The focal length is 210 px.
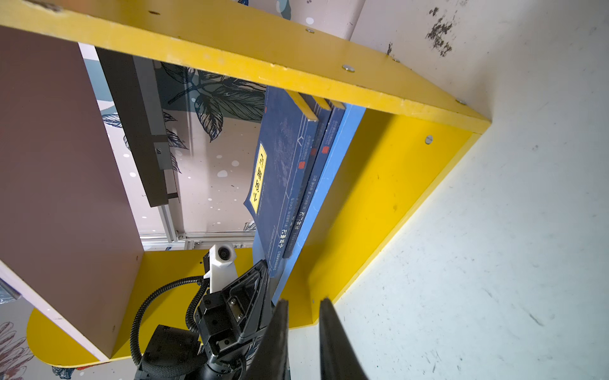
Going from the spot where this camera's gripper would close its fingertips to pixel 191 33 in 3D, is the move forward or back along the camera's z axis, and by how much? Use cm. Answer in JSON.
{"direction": "forward", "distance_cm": 2.6}

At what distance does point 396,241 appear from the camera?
0.296 meters

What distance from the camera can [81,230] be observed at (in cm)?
27.4

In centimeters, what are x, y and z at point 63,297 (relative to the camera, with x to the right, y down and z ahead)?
(-28.0, 12.1, 24.8)

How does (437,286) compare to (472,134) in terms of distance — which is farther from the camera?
(437,286)

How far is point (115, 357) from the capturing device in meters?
0.375

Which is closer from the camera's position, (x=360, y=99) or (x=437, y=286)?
(x=360, y=99)

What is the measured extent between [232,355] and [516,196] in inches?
13.19

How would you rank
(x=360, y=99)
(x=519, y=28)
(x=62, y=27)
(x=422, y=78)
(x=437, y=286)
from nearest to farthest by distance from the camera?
(x=62, y=27)
(x=360, y=99)
(x=519, y=28)
(x=437, y=286)
(x=422, y=78)

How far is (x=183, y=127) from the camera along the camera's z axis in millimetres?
550

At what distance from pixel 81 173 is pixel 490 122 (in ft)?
1.497

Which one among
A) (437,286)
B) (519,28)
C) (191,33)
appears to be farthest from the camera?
(437,286)

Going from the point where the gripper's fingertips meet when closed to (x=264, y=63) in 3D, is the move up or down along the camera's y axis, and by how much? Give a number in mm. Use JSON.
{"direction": "up", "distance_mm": 117}

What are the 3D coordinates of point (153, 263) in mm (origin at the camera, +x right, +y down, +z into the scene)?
(-349, 168, 497)

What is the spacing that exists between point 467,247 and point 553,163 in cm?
9.2

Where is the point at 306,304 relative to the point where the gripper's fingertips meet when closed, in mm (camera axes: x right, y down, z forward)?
(7, 223, 435)

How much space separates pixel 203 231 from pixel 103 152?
0.640 meters

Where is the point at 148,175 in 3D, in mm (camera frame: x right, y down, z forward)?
(-305, -20, 419)

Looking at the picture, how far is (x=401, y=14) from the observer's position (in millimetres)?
308

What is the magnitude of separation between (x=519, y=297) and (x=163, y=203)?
0.593m

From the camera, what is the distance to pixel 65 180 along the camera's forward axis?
0.242m

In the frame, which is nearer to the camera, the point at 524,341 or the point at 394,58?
the point at 524,341

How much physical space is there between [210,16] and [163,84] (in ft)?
1.301

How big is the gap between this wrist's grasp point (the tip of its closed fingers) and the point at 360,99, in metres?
0.128

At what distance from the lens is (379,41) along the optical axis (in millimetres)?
353

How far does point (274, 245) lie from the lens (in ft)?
0.810

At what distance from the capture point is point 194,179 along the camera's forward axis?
685mm
